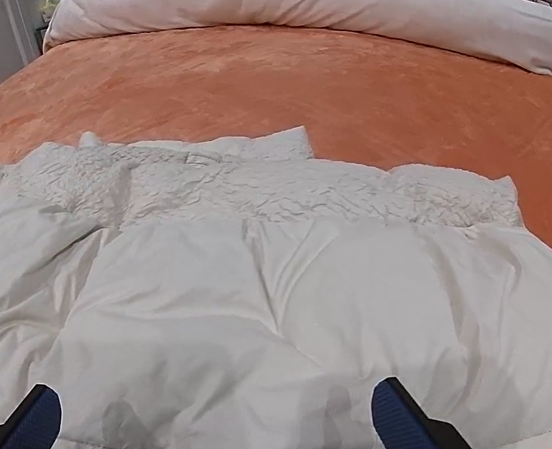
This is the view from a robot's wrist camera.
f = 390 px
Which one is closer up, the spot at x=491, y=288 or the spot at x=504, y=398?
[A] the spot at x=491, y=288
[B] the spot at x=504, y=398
B
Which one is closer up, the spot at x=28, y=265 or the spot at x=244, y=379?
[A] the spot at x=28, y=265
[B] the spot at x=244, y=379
B
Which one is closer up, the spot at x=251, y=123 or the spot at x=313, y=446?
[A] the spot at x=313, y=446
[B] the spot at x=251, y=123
A
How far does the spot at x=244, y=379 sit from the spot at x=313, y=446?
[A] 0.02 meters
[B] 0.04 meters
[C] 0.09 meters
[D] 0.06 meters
B
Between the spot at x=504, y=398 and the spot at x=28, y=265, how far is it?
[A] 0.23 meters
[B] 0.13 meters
A
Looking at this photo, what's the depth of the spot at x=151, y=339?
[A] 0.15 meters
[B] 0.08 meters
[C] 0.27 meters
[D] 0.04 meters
A
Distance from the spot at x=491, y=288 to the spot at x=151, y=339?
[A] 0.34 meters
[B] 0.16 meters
B
